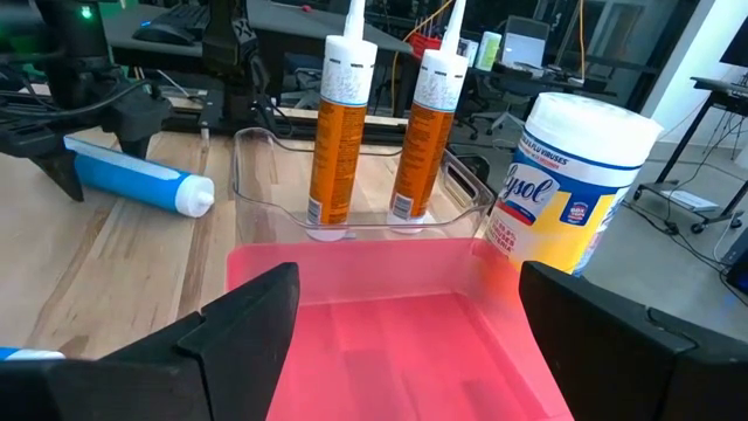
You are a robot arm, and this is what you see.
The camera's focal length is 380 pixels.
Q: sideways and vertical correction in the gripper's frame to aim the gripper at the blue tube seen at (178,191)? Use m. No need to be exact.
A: 0.23 meters to the left, then 0.06 meters down
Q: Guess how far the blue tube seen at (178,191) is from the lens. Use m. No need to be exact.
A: roughly 0.40 meters
